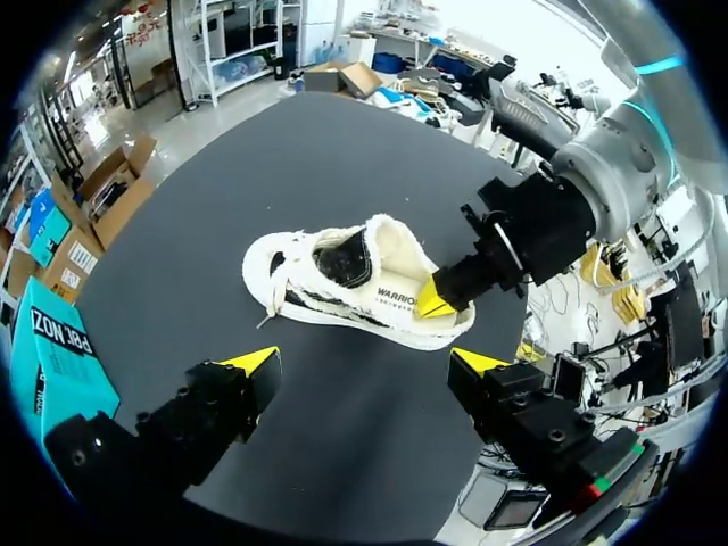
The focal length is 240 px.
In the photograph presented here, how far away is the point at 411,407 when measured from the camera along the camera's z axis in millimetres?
229

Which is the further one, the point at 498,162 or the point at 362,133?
the point at 498,162

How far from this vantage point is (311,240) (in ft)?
0.695

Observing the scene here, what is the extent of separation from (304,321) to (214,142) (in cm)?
45.8

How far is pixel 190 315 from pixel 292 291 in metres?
0.153

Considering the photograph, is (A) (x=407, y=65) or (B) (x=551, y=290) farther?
(A) (x=407, y=65)

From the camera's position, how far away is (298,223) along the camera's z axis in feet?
1.065

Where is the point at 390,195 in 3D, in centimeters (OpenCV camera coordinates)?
(3.9, -11.6, 37.7)

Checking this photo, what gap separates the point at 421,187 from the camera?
39.9 centimetres

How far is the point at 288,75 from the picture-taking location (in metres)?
2.392

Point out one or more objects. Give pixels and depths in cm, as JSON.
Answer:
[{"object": "shoe", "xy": [393, 251], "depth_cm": 23.2}]

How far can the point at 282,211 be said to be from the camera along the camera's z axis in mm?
332

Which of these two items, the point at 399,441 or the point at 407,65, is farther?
the point at 407,65

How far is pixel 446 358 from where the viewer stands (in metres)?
0.262

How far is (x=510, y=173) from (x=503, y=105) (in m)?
0.661

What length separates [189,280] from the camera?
0.847 feet

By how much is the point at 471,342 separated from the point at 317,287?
207mm

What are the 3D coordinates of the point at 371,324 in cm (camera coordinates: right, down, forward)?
(0.5, 6.3, 25.7)
